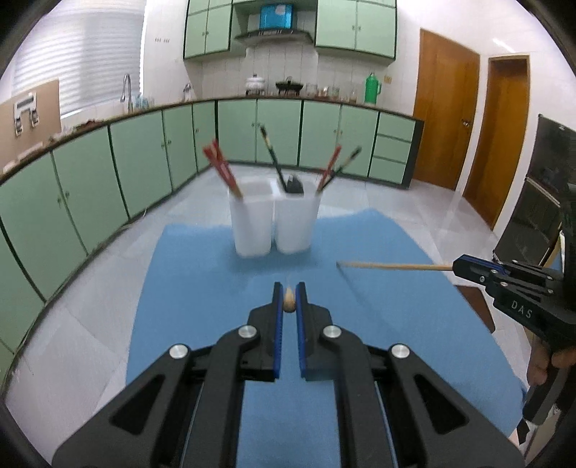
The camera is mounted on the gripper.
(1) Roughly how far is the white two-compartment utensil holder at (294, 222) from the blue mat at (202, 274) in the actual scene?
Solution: Around 7.1 inches, point to point.
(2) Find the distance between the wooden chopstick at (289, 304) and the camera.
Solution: Somewhere near 4.4 inches.
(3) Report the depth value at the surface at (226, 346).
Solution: I'd estimate 2.7 inches.
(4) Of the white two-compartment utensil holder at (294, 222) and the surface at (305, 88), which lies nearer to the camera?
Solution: Should be the white two-compartment utensil holder at (294, 222).
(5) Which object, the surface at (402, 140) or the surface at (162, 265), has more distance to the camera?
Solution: That would be the surface at (402, 140).
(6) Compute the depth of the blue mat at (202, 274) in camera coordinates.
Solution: Around 13.9 inches.
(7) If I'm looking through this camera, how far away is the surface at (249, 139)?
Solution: 86.4 inches, roughly.
